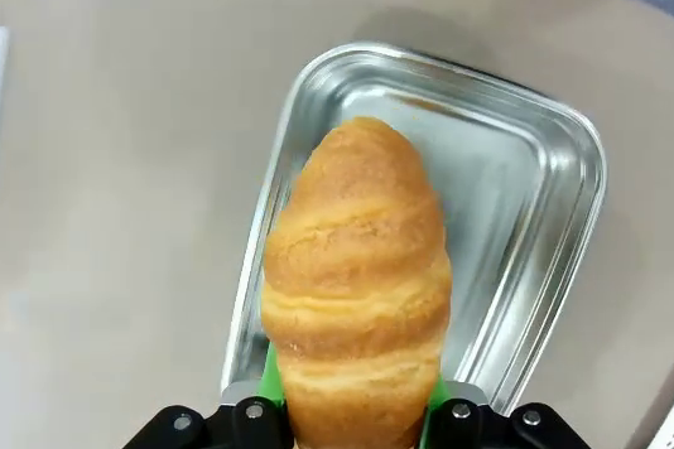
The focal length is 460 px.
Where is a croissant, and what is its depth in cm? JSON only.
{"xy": [355, 288], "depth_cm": 9.8}
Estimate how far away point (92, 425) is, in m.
0.292
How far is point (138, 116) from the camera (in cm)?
23.2
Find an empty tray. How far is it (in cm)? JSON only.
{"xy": [523, 204], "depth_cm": 21.0}
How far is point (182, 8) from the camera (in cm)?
21.6
